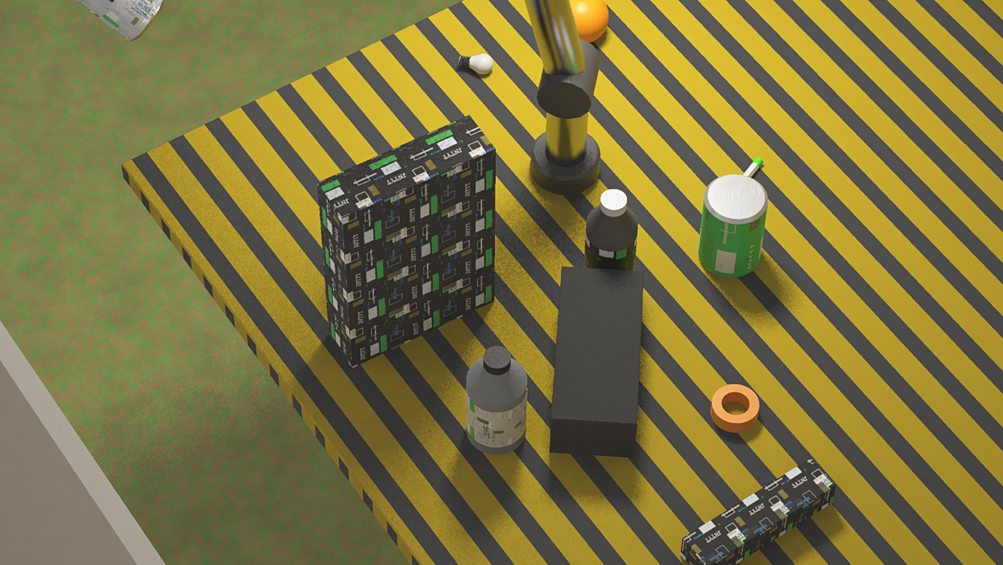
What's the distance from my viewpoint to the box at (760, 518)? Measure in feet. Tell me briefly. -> Looks like 9.2 feet.
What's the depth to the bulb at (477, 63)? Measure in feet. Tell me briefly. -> About 10.6 feet.
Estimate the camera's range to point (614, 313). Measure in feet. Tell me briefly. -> It's roughly 9.6 feet from the lens.
